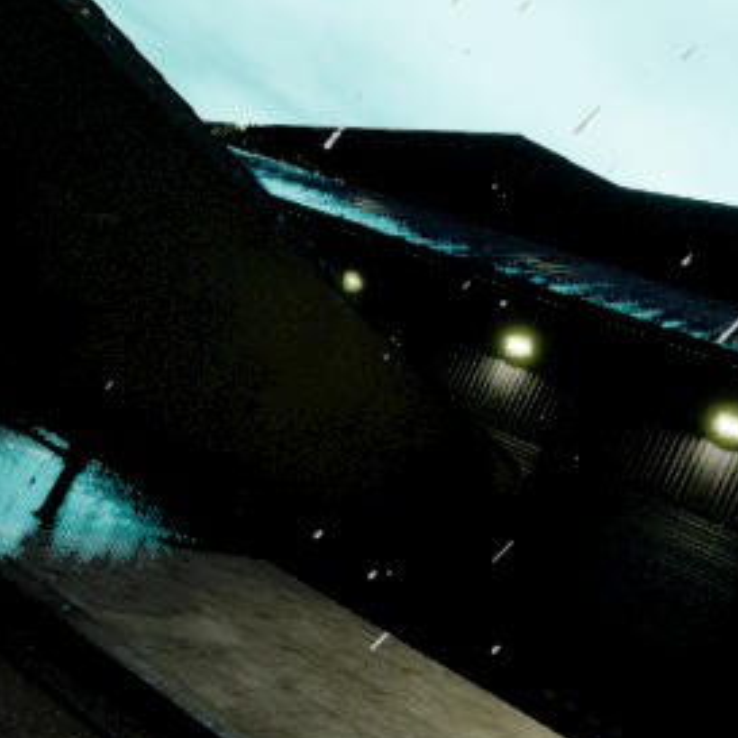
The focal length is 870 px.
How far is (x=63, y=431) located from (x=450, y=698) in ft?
46.8

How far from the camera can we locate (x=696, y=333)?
12.9 meters

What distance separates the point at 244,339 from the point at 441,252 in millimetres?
5630

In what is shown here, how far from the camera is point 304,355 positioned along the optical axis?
10929 mm

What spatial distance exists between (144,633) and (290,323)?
4679 millimetres

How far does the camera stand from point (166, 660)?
6.31 meters

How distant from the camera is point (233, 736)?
5432 millimetres

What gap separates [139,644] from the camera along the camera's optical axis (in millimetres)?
6390

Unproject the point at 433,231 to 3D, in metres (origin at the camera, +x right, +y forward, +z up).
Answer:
(1.35, 17.55, 2.71)

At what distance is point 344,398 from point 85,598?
5.71m

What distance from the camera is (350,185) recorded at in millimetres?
23329

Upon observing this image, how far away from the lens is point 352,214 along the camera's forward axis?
16720 millimetres

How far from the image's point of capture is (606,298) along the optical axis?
46.6 feet

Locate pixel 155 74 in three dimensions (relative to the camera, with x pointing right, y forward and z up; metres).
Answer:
(-1.82, 7.80, 2.52)

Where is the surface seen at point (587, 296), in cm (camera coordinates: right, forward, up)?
(357, 1394, 114)

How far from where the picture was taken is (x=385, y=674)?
8.67 meters
